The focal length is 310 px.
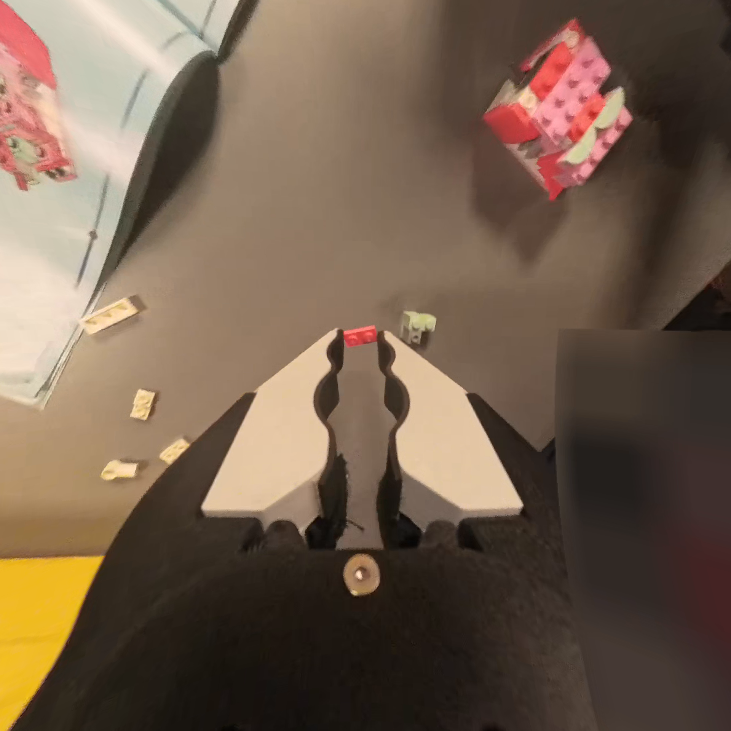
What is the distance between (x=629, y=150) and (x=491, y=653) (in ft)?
0.819

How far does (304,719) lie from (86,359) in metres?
0.187

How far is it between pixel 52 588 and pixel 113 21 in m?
0.272

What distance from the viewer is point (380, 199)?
15.9 centimetres

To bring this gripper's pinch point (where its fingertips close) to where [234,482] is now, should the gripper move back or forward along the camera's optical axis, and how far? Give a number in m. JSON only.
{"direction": "back", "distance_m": 0.084}

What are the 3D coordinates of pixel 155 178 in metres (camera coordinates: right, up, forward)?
(-0.093, 0.083, 0.136)

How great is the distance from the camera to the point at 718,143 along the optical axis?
0.186 meters

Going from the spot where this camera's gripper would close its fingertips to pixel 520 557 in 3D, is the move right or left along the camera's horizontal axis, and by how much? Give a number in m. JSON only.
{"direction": "right", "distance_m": 0.028}

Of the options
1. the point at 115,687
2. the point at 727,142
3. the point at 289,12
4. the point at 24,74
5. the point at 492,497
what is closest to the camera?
the point at 115,687

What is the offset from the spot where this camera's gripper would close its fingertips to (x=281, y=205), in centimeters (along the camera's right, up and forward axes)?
(-4.1, 6.3, -0.2)

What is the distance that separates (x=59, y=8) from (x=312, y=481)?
6.45 inches

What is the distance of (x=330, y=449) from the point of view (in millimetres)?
77

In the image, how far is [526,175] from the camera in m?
0.170

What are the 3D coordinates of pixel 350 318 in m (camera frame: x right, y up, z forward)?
(-0.009, 0.028, 0.179)

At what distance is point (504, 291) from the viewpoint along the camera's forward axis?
0.193 m

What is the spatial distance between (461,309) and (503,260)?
0.037m

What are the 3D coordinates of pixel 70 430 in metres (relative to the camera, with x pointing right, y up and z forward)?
(-0.163, -0.036, 0.169)

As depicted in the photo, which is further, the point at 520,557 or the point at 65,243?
the point at 65,243

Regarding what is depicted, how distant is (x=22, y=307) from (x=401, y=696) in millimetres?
206

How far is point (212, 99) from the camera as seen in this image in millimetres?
130

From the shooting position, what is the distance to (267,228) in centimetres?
15.3

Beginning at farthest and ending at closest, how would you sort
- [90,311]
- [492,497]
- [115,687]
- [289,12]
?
[90,311] → [289,12] → [492,497] → [115,687]

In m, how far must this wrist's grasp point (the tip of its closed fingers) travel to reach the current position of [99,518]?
0.206

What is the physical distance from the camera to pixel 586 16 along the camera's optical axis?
0.147 metres

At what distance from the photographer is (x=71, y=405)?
16.4 cm

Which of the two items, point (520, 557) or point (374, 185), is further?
point (374, 185)

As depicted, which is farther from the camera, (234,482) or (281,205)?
(281,205)
